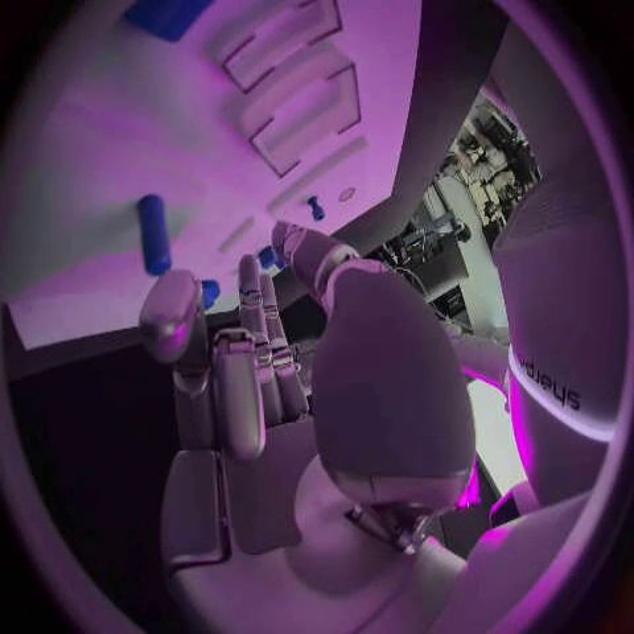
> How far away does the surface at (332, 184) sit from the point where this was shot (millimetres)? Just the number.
166
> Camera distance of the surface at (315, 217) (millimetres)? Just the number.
175
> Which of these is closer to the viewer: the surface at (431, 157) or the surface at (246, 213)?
surface at (246, 213)
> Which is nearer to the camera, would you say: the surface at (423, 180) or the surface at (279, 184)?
surface at (279, 184)
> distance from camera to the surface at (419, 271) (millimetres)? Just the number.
1296
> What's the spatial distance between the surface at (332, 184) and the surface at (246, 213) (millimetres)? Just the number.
91
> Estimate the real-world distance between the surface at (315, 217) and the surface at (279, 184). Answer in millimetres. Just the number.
49
